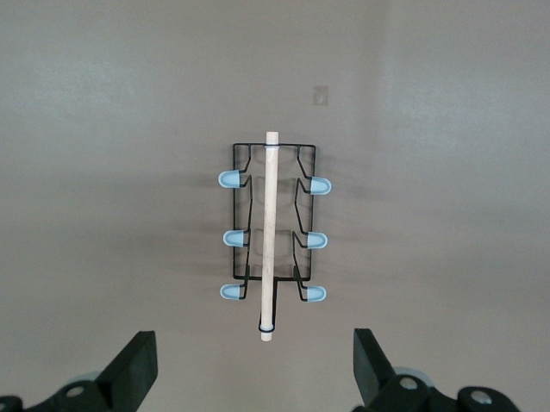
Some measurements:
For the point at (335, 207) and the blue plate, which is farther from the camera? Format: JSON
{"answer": null}
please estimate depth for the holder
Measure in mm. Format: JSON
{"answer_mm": 384}
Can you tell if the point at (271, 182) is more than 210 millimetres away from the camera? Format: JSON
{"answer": true}
